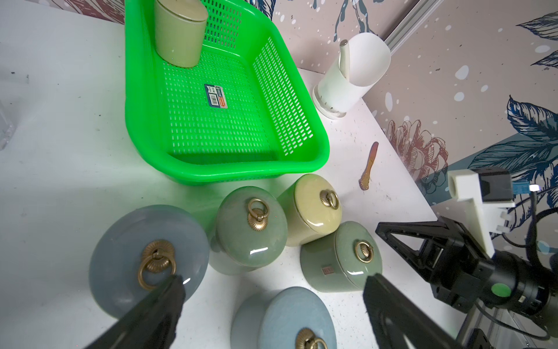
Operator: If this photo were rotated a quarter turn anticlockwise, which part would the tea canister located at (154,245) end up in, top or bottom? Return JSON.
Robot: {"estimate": "bottom"}
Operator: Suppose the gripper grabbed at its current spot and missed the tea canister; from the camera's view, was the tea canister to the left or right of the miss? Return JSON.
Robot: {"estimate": "left"}
